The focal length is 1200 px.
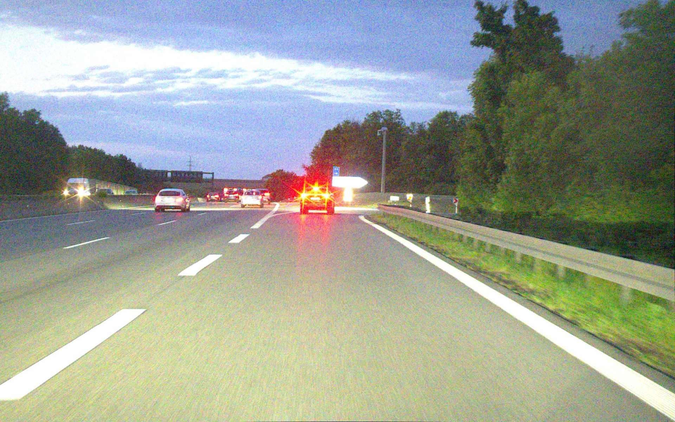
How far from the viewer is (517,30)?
4431cm

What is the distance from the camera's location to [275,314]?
14132 mm

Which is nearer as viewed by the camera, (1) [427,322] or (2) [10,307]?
(1) [427,322]

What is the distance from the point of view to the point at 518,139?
41.0m

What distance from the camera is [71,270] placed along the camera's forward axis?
21049 millimetres

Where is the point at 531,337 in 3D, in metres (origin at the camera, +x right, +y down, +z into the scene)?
(1.96, 1.30, 12.02)

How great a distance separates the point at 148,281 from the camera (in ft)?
62.2

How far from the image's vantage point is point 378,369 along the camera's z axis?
32.8ft

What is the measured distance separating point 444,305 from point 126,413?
303 inches

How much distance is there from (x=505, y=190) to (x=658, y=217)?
60.9 ft

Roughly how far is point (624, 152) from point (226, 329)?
17.5 meters

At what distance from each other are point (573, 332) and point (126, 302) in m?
6.08

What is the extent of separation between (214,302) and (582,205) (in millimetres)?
15132

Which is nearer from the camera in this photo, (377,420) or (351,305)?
(377,420)

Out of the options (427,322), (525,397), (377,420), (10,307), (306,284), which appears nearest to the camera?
(377,420)

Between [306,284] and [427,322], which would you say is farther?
[306,284]

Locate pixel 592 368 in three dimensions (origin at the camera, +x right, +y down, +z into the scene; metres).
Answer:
(2.11, 1.32, 9.90)

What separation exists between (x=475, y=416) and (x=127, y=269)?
566 inches

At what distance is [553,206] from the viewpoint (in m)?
35.6

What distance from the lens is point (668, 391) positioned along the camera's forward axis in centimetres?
889

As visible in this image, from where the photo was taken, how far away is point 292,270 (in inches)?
854

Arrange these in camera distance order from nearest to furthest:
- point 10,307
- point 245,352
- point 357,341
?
1. point 245,352
2. point 357,341
3. point 10,307

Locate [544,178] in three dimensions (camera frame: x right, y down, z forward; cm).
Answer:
(671, -89, 3871)
